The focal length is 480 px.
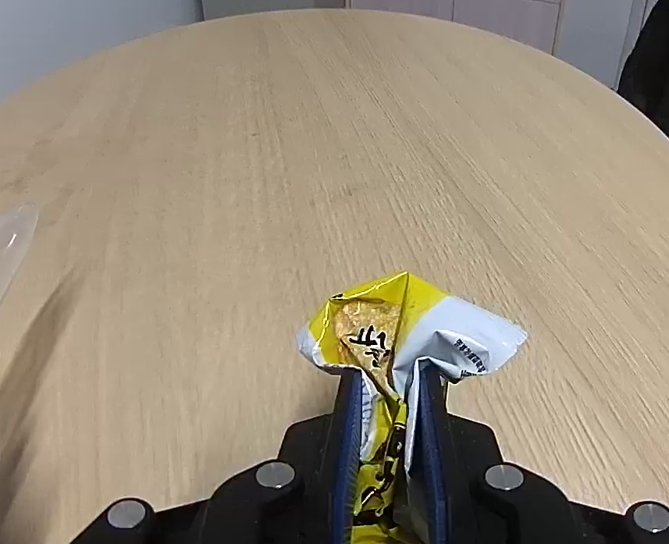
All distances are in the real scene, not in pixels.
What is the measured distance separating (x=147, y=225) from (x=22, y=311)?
0.333 feet

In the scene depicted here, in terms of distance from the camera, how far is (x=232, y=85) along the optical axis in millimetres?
441

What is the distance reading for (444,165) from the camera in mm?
317

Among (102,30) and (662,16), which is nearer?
(662,16)

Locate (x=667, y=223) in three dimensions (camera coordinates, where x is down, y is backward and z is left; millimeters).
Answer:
(-32, -262, -219)

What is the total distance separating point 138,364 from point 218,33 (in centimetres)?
51.3

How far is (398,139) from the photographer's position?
345 millimetres

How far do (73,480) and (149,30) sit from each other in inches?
53.23

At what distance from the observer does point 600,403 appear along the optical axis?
184mm

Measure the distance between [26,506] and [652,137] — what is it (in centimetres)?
50.4

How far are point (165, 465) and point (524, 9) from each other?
5.646ft

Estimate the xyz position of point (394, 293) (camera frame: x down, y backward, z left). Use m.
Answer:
(0.006, -0.126, -0.016)

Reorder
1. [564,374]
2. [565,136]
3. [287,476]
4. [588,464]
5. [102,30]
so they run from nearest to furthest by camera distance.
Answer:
[287,476] < [588,464] < [564,374] < [565,136] < [102,30]

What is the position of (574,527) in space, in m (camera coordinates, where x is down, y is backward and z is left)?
(0.038, -0.057, -0.034)

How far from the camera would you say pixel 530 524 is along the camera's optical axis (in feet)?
0.197

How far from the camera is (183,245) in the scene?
28.0 centimetres

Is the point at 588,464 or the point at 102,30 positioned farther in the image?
the point at 102,30

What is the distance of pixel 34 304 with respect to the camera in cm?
25.6

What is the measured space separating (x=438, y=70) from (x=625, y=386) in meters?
0.356

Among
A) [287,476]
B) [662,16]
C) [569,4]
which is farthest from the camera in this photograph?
[569,4]

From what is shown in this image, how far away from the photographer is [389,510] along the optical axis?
97mm

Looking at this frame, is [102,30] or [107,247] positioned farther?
[102,30]

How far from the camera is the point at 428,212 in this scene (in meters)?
0.284
